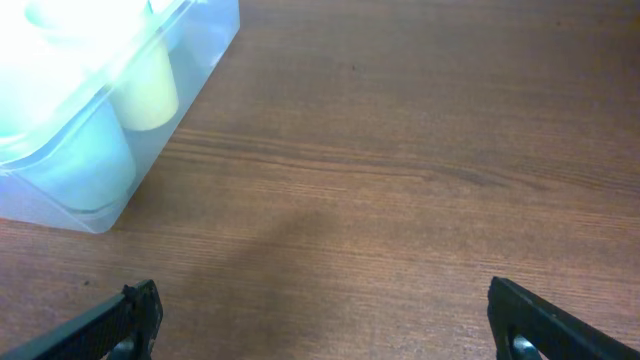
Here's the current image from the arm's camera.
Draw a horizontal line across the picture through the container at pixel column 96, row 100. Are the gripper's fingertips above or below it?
Below.
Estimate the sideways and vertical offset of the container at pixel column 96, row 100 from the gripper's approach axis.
Left: 0.127 metres, up: 0.036 metres.
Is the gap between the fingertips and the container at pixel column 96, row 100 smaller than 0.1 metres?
No.
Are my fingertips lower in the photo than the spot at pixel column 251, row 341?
No.
